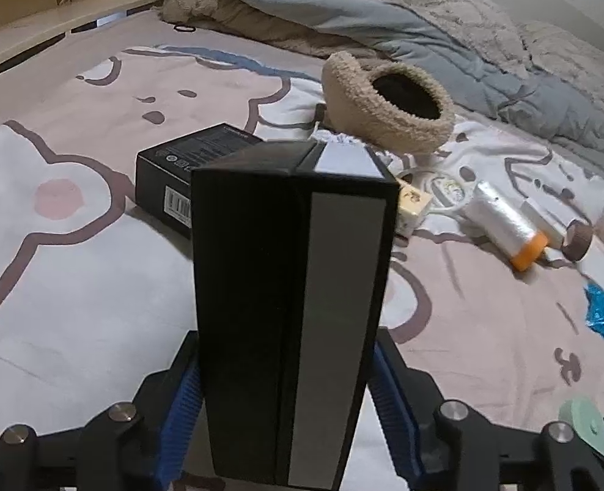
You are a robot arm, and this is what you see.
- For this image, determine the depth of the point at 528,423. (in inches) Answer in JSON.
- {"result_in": 7.3}
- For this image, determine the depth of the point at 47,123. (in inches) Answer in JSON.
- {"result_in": 11.0}
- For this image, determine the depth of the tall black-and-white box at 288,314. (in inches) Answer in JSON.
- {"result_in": 3.7}
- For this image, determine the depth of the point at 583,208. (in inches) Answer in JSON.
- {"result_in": 17.9}
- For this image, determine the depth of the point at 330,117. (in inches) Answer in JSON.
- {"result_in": 15.8}
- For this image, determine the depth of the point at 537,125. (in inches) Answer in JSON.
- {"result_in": 28.1}
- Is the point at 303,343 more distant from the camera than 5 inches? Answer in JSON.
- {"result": false}
